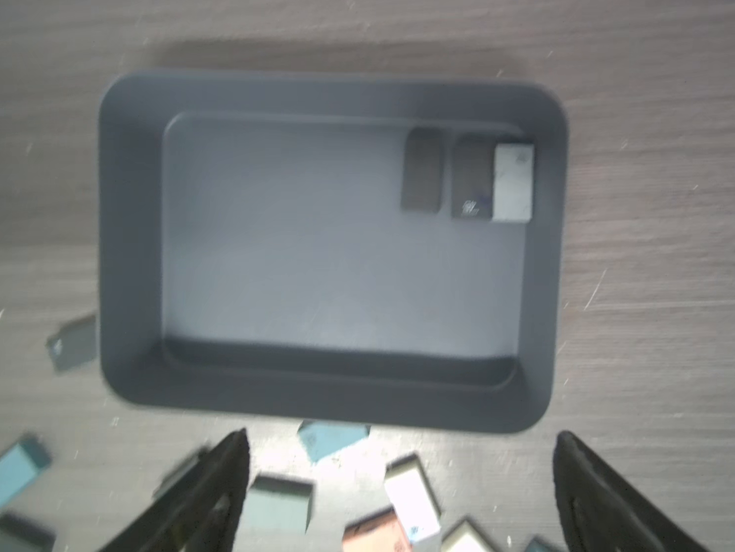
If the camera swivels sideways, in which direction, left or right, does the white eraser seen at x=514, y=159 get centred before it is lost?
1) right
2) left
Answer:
1
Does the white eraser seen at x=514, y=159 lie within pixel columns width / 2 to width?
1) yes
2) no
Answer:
1
